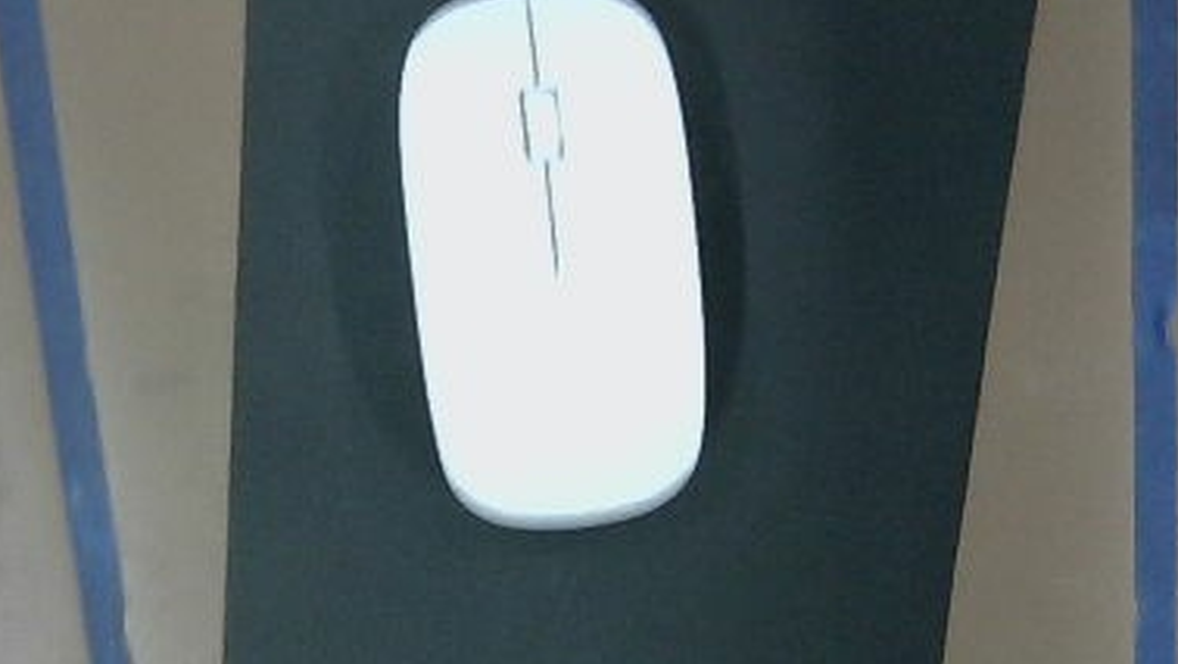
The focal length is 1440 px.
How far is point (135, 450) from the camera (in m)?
0.340
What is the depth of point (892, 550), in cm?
35.2
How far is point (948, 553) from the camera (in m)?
0.353
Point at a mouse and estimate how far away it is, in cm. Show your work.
Location: (550, 222)
Edge pixels: (409, 268), (697, 241)
Size in the image = √((697 - 409)² + (268 - 241)²) = 289 px
Physical size ≈ 6.4 cm
Depth = focal length × physical size / size in the image = 1440 × 6.4 / 289 = 31.9 cm
